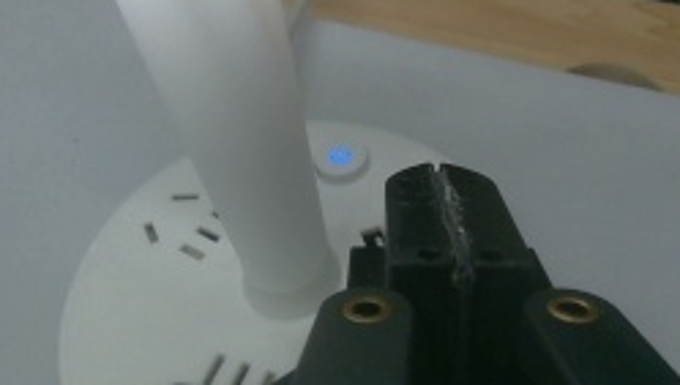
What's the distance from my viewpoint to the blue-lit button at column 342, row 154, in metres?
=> 0.174 m
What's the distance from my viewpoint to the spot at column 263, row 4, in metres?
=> 0.087 m
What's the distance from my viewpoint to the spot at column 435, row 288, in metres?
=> 0.076 m
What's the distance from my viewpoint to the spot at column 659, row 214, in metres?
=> 0.188 m
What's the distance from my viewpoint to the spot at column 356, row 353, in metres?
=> 0.064 m
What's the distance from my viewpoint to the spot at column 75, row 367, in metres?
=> 0.142 m
